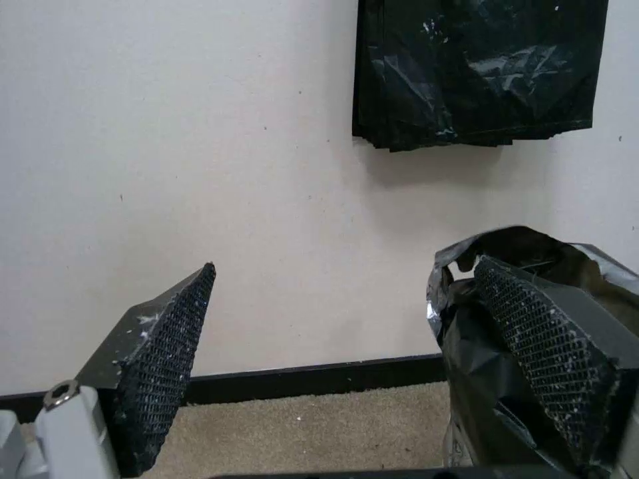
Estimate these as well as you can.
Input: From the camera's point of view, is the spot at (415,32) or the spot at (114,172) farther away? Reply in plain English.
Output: The more distant is the spot at (114,172).
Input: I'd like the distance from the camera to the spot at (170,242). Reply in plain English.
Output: 0.597 metres.
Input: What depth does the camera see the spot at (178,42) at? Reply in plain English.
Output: About 0.509 metres.
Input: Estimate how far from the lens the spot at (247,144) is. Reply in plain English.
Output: Its depth is about 0.557 metres.
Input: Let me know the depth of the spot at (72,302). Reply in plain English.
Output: Estimated at 0.620 metres.
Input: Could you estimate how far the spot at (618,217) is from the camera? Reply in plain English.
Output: The spot at (618,217) sits about 0.630 metres away.
